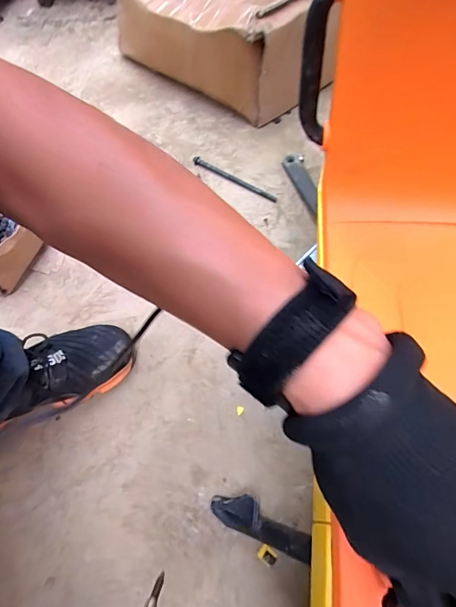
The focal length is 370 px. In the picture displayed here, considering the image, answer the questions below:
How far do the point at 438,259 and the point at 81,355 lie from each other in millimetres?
438

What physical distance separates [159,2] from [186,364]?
2.179 ft

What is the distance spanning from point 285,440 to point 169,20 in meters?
0.751

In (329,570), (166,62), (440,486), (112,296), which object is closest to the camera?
(440,486)

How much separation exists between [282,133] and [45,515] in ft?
2.550

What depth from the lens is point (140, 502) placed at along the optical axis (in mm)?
487

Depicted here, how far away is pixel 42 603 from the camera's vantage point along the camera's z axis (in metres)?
0.445

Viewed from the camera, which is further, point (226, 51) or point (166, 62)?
point (166, 62)

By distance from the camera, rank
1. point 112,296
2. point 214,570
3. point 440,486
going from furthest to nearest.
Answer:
point 112,296 → point 214,570 → point 440,486

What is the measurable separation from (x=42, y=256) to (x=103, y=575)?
0.473m

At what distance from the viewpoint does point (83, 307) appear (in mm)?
596

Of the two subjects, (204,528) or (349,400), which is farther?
(204,528)

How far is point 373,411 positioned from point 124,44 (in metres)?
1.074

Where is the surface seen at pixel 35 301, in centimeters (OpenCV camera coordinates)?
(-31.9, -0.5, 60.8)

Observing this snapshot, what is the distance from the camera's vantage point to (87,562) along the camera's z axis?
1.512 feet

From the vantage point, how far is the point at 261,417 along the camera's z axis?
1.752 feet

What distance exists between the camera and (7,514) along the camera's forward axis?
47.1 centimetres

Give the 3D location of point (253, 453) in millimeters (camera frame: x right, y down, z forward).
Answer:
(34, 202, 518)

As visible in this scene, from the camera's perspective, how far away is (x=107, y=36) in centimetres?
90.4

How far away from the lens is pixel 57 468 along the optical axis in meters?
0.494

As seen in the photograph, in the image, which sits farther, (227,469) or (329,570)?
(227,469)

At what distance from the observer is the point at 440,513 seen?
0.136 meters

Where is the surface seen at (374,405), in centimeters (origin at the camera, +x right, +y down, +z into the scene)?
(5.2, 3.6, 13.6)
